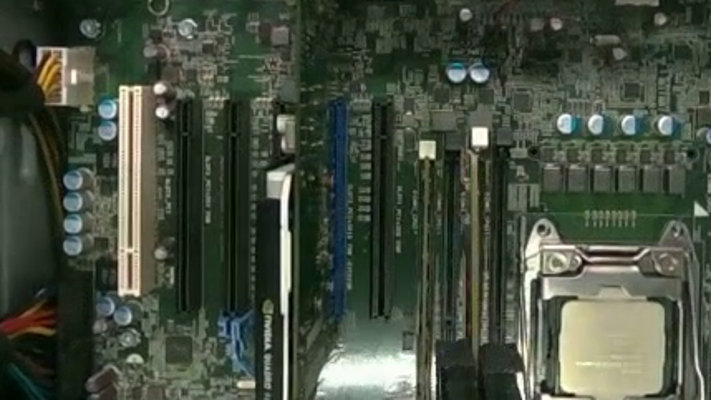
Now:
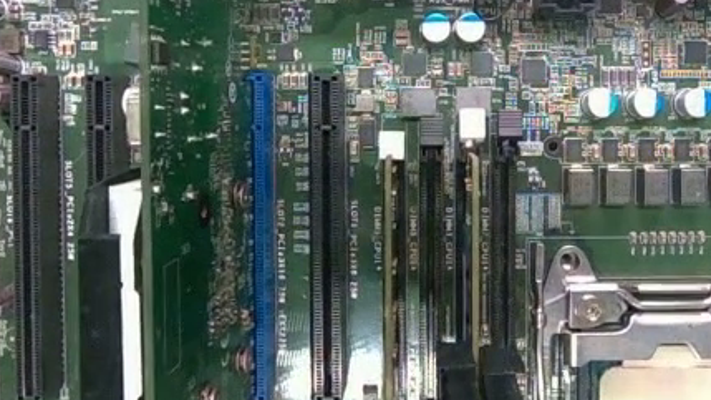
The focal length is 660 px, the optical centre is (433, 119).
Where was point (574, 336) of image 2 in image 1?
[545, 279]
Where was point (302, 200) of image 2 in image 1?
[365, 185]
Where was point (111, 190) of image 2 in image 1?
[268, 174]
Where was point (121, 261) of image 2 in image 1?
[281, 213]
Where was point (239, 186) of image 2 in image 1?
[330, 175]
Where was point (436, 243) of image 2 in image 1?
[454, 215]
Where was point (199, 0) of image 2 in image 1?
[317, 62]
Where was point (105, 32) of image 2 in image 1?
[234, 70]
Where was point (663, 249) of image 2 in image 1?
[607, 223]
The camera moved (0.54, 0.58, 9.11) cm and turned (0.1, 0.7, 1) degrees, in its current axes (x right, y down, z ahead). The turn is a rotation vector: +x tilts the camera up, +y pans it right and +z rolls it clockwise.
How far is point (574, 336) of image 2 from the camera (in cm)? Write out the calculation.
Same point in image 1: (545, 279)
Lens distortion: small
With the camera's turn undone = (545, 279) rotated by (-0.1, -0.7, -1) degrees = (540, 278)
Shift in y = 278 - 336 = -58 px
Pixels from centre = 278 - 119 = 159 px
Depth = (focal length · move down - pixels from centre · move ahead) / shift = (660 · 0.58 - 159 · 9.11) / (-58) = (382.8 - 1448.49) / (-58) = -1065.69 / (-58) = 18.4 cm
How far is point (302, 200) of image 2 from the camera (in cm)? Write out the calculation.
Same point in image 1: (365, 185)
Lens distortion: small
With the camera's turn undone = (365, 185) rotated by (-0.1, -0.7, -1) degrees = (358, 188)
Shift in x = 358 - 302 = 56 px
Pixels from centre = 358 - 433 = -75 px
Depth = (focal length · move right - pixels from centre · move ahead) / shift = (660 · 0.54 - (-75) · 9.11) / 56 = (356.4 - (-683.25)) / 56 = 1039.65 / 56 = 18.6 cm
